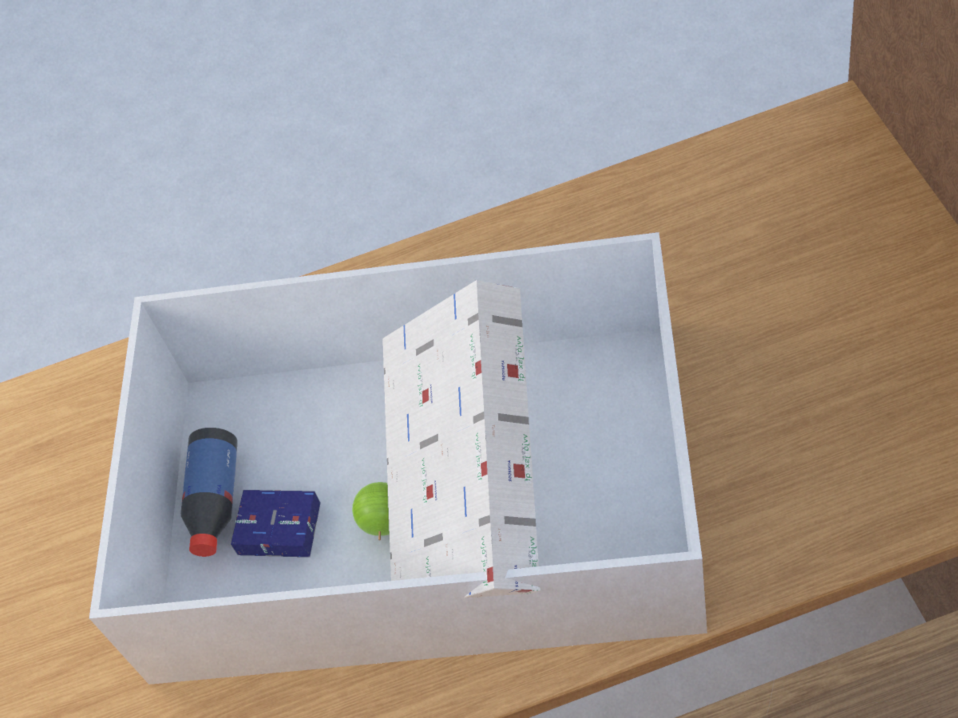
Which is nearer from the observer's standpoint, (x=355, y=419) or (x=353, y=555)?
(x=353, y=555)

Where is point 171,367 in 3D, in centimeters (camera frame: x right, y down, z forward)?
(-36.8, 1.0, 170.0)

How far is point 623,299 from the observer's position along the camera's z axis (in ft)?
5.392

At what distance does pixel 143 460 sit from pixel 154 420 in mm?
66

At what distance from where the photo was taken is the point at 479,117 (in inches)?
127.95

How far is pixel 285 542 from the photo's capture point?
5.157 ft

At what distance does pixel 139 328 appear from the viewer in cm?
160.7

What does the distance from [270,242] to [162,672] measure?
1731 millimetres

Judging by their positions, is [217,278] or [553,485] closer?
[553,485]

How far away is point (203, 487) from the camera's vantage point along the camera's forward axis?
1597 mm

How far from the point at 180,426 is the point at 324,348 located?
19.8 cm

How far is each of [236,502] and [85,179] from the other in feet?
6.248

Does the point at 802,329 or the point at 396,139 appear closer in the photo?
the point at 802,329

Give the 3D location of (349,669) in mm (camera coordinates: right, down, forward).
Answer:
(-138, 330, 1507)

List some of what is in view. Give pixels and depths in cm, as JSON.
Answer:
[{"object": "box", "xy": [275, 523], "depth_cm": 158.7}]

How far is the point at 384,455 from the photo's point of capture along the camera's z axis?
165.0 centimetres

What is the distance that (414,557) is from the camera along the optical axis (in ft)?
4.822

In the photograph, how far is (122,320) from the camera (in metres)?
3.072
